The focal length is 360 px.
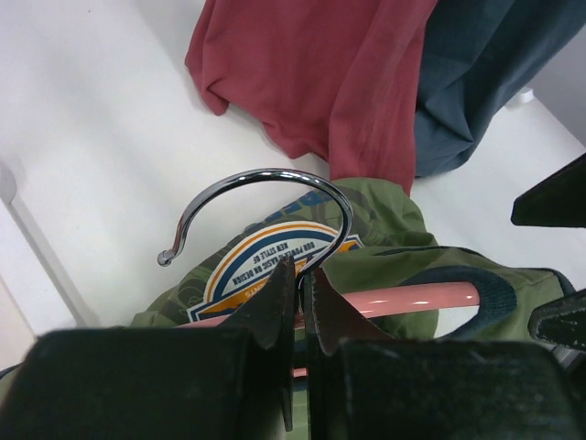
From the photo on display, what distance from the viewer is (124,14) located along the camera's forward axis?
0.464 metres

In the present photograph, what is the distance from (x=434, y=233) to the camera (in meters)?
0.419

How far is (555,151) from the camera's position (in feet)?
1.684

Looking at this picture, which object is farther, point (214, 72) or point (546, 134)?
point (546, 134)

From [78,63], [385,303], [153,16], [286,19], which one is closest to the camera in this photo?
[385,303]

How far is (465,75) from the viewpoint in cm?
38.0

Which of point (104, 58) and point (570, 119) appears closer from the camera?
point (104, 58)

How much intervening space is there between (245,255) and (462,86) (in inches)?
11.67

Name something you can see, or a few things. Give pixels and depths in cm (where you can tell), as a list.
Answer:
- hanger (394,299)
- navy garment (485,64): 36.0 cm
- metal hook (266,175)
- table (111,120): 39.8 cm

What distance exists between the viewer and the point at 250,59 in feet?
1.264

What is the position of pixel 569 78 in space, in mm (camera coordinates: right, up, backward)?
(410, 215, -534)

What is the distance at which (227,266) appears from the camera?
12.22 inches

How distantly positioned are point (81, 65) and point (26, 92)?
6.6 cm

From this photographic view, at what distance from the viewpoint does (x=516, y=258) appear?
428mm

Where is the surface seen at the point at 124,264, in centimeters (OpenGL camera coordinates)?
(-16.5, -4.2, -34.1)

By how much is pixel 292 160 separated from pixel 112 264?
22.1 centimetres

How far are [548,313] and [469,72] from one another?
340mm

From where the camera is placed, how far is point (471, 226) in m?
0.433
